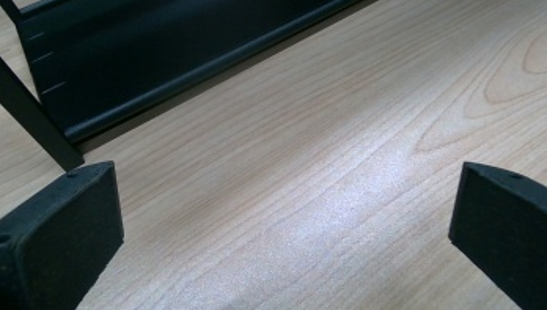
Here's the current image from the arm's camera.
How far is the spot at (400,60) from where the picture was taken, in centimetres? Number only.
27.3
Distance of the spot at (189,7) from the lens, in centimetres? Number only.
32.0
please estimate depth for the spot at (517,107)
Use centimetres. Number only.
23.3
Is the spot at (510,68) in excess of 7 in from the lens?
yep
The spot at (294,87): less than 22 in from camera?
yep
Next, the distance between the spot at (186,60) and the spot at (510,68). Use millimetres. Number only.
239
